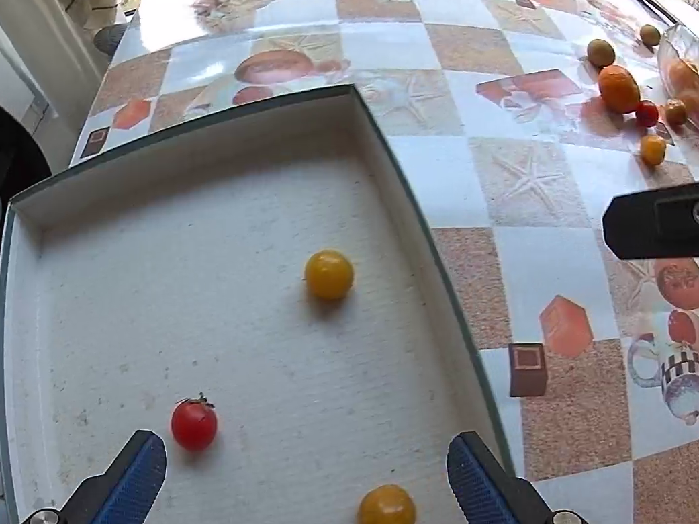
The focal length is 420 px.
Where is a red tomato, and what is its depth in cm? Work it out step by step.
Location: (195, 423)
Endpoints: (185, 400), (203, 449)
Span in pixels = sqrt((203 - 185)**2 + (449 - 400)**2) = 52 px
True span ~ 2.1 cm
Distance = focal length * true span / span in pixels = 420 * 2.1 / 52 = 17.0 cm
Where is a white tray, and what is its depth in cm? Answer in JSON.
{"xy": [150, 275], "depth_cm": 20.2}
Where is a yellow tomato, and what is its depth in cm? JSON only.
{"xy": [385, 511], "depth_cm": 14.4}
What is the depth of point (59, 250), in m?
0.21
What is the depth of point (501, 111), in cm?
22.0
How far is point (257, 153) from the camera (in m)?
0.21
